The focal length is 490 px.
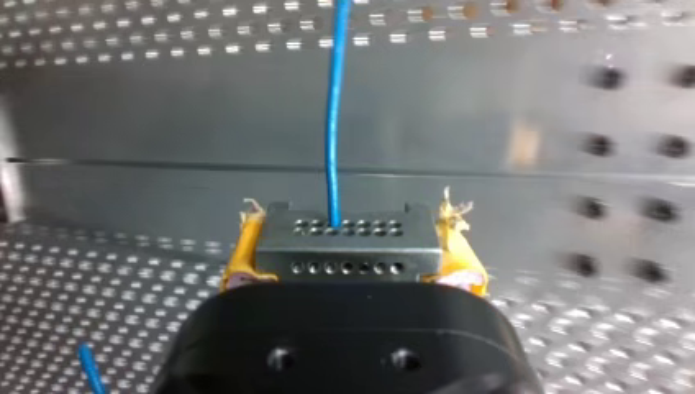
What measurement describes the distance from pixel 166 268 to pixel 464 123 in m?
0.23

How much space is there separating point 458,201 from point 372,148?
5.5 cm

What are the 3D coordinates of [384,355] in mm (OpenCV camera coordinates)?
(6, 22, 72)

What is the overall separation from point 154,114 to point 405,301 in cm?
28.3

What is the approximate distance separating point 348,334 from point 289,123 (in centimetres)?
22.4

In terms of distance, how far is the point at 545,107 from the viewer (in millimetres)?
236

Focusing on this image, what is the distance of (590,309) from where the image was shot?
9.95 inches

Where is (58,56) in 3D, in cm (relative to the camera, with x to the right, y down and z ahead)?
(-19.7, -10.0, 33.8)

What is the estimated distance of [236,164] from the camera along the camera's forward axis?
0.31m

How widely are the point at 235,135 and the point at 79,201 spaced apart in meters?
0.15

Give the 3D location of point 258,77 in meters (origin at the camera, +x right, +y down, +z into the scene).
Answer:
(-0.051, -0.073, 0.287)

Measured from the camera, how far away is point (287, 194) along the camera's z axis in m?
0.30

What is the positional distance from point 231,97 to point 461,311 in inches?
9.73

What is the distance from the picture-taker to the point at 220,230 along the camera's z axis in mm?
325

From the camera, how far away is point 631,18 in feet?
0.70

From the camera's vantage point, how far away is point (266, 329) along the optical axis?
0.08m

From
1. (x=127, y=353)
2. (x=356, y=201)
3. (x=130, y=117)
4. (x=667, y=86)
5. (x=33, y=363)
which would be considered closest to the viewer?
(x=667, y=86)

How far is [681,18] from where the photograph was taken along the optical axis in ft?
0.68

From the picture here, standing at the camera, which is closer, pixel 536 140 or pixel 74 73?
pixel 536 140

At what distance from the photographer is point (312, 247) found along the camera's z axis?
0.372 feet

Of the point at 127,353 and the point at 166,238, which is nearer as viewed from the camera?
the point at 166,238

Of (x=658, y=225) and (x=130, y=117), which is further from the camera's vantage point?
(x=130, y=117)

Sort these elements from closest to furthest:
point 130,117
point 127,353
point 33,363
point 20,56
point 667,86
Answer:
point 667,86 → point 130,117 → point 20,56 → point 127,353 → point 33,363
